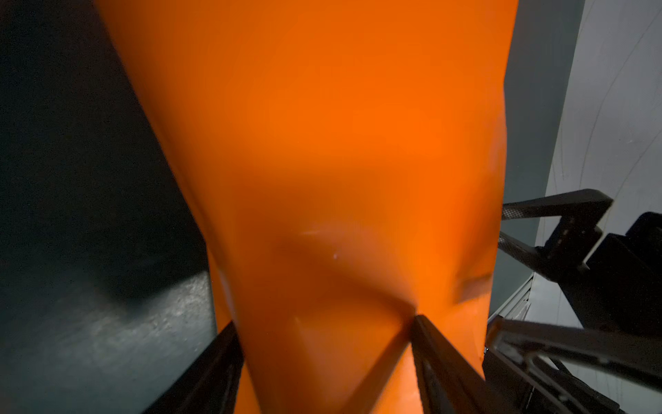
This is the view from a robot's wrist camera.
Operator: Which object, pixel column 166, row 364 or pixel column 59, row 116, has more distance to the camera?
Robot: Of the two, pixel column 166, row 364 and pixel column 59, row 116, the farther is pixel column 166, row 364.
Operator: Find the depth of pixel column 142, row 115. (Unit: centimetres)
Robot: The camera sees pixel column 142, row 115 at a depth of 8.8 centimetres.
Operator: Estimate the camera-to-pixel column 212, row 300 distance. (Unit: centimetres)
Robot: The depth of pixel column 212, row 300 is 11.6 centimetres.
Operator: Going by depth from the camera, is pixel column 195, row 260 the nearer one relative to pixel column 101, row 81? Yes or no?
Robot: No.
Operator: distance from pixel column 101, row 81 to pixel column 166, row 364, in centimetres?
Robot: Straight-line distance, pixel column 101, row 81 to pixel column 166, row 364: 11.5 centimetres.
